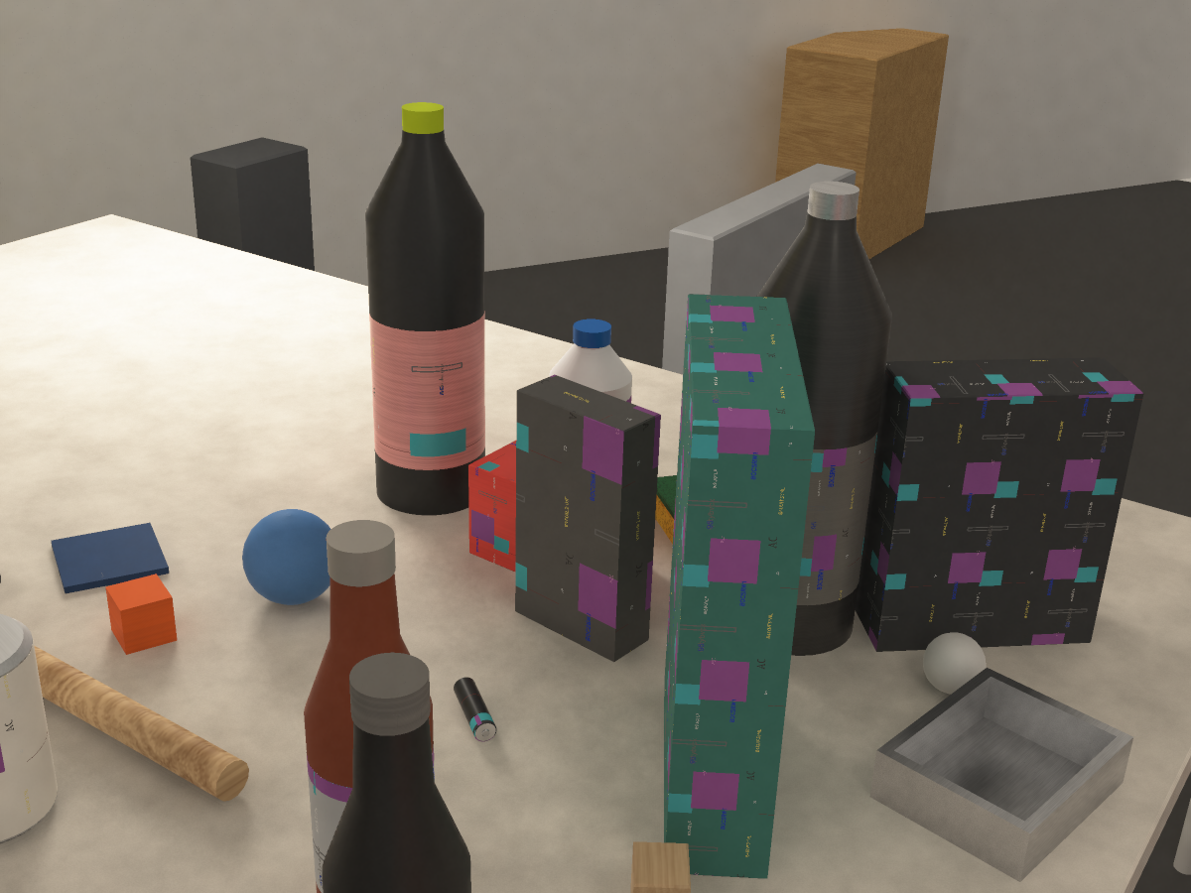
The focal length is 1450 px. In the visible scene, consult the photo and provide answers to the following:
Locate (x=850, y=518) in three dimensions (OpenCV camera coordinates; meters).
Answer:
(0.166, 0.047, 0.941)

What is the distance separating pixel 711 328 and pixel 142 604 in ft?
1.414

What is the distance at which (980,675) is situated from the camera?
2.966 ft

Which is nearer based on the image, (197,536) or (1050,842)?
(1050,842)

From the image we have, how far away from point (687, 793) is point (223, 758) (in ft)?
0.875

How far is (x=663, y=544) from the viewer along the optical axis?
1109 mm

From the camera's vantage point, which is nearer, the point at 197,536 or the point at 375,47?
the point at 197,536

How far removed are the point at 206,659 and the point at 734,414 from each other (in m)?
0.451

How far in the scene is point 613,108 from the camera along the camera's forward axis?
12.583ft

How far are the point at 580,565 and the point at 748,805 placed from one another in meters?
0.241

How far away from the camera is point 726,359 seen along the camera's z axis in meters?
0.738

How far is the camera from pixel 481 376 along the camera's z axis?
112.3 centimetres

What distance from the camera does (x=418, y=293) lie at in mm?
1058

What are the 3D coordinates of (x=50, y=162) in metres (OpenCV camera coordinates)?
(-1.223, -0.638, 3.247)

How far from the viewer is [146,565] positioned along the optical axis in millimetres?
1048

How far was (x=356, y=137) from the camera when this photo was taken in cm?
354.7

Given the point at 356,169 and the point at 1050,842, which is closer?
the point at 1050,842
